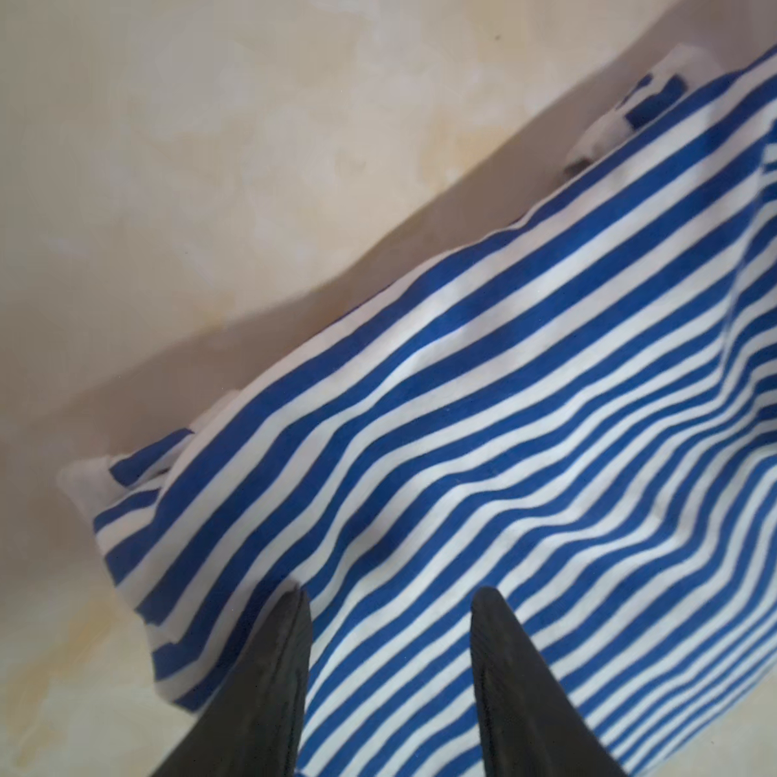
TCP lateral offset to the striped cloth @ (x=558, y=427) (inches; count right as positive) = 2
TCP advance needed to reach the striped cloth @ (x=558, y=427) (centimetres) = 3
